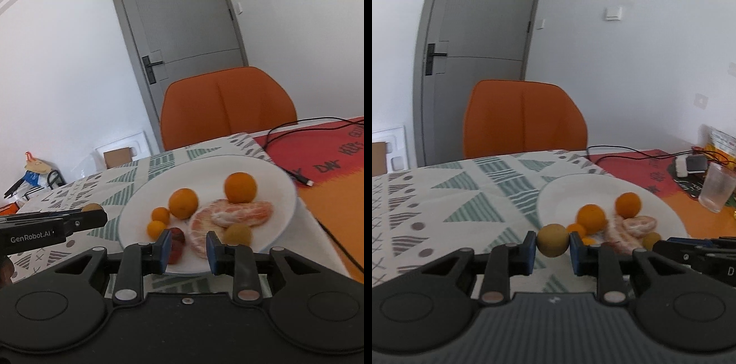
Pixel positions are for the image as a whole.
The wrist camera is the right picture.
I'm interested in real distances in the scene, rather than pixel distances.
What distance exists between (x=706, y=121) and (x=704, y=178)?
0.235 meters

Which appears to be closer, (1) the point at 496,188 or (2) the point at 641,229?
(2) the point at 641,229

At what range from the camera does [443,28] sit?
0.983m

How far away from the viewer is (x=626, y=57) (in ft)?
2.664

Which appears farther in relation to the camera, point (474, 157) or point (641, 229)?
point (474, 157)

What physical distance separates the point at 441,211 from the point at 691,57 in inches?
36.30

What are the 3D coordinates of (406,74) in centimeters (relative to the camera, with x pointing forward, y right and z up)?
(99.9, -99.4, 73.4)

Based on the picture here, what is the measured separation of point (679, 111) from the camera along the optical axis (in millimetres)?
680

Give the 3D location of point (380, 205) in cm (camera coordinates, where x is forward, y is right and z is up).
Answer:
(22.8, -25.8, -3.2)

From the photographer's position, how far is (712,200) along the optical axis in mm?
383

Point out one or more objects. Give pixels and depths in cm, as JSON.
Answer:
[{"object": "white plate", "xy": [564, 193], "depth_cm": 29.5}, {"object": "patterned tablecloth", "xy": [416, 212], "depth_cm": 23.6}, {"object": "yellow-brown round fruit", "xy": [552, 240], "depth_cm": 13.3}]

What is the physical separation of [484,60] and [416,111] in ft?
2.014

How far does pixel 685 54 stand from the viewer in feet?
1.920

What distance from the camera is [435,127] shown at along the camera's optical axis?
1309 millimetres

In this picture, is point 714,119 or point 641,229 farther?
point 714,119

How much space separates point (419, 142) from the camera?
127.8cm

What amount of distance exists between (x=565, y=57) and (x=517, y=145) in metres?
0.814

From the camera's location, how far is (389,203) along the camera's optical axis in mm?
235
